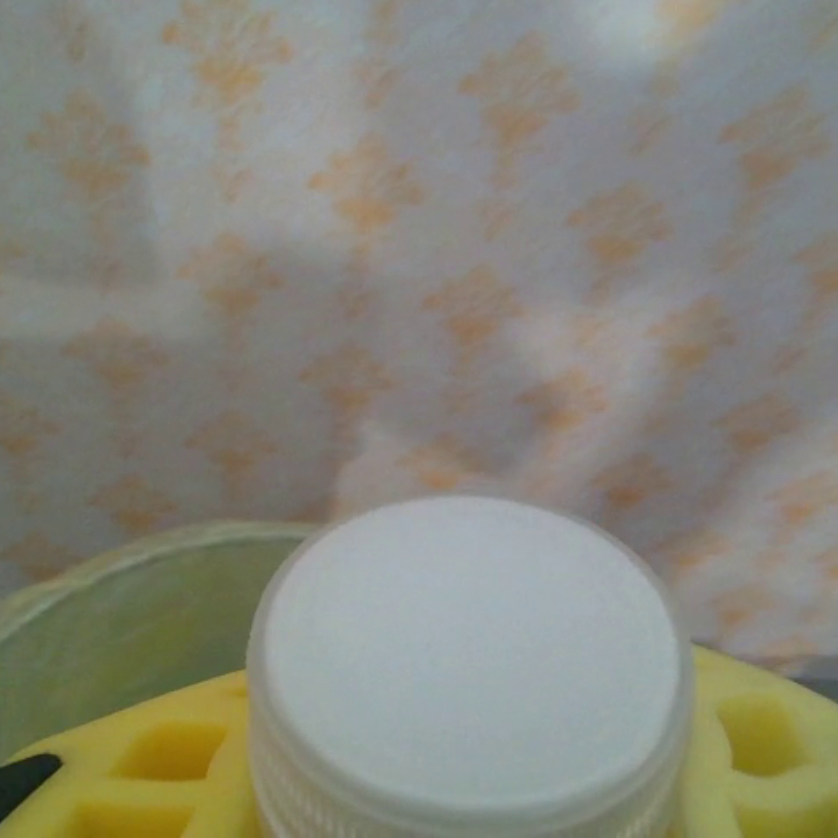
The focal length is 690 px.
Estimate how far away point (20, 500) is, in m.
0.479
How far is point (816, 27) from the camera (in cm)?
33.7
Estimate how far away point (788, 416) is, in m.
0.477
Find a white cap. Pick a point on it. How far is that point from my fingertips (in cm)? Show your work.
Where the fingertips would meet: at (455, 674), depth ≈ 9.4 cm
White cap: at (468, 664), depth ≈ 5.8 cm
Forward = object depth − fingertip depth = 5.8 − 9.4 = -3.6 cm
Right of the fingertips ≈ 0.1 cm
Down from the fingertips ≈ -1.4 cm
Distance = √(forward² + right² + down²) = √((-3.6)² + 0.1² + (-1.4)²) = 3.9 cm
